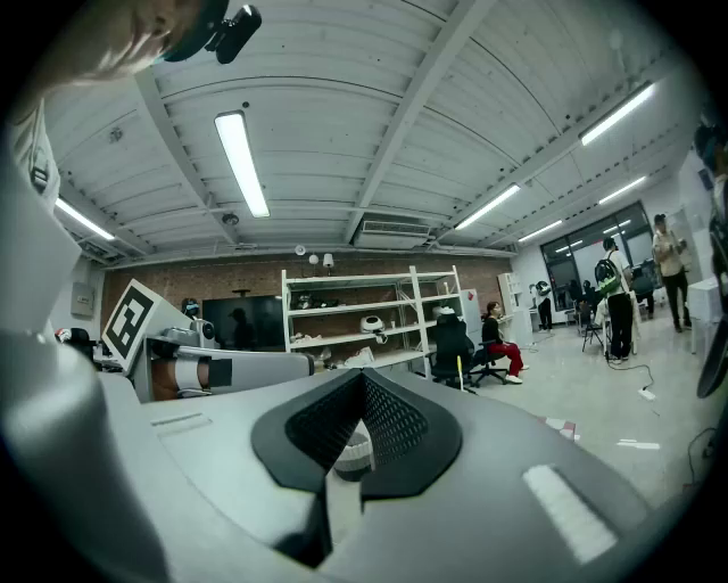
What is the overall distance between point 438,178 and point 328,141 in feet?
4.771

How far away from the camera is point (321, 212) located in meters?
2.455

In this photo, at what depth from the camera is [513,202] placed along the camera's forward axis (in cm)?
244.1

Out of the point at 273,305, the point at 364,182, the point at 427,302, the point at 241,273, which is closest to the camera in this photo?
the point at 364,182

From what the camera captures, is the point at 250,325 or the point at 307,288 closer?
the point at 250,325

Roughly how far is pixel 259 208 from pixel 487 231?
15.182ft

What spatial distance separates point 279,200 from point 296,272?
1206 millimetres

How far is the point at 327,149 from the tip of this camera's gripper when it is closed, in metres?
1.961

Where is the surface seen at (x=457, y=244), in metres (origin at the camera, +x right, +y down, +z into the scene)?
(2.466, -1.094, 4.223)

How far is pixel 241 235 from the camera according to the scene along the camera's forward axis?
2.609 metres

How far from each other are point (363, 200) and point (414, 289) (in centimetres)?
152.2

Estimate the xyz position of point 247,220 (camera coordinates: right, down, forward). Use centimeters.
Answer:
(-184.0, -100.8, 227.9)

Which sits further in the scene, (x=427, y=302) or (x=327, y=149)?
(x=427, y=302)

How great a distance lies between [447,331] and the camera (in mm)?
2339

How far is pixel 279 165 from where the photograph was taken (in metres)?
1.493

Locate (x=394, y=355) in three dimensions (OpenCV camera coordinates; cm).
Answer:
(44.8, 111.3, 257.3)

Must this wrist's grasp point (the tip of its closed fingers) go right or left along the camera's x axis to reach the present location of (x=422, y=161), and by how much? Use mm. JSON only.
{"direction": "right", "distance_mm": 664}

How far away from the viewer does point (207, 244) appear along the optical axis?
7.789ft

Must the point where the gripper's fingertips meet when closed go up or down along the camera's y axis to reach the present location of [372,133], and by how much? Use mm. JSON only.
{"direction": "up", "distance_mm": 1478}

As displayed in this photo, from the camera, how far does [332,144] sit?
137.7 centimetres

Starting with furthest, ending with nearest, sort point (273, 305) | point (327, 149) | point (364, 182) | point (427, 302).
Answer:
point (427, 302) → point (273, 305) → point (364, 182) → point (327, 149)

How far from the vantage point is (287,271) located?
9.090 ft

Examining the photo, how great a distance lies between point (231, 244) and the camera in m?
2.467

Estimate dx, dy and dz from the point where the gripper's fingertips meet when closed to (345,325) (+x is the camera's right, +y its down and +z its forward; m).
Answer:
(-0.335, 0.615, 2.712)

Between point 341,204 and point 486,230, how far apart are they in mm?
3537

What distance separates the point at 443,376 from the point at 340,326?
67.26 inches

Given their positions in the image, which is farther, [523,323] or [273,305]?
[523,323]
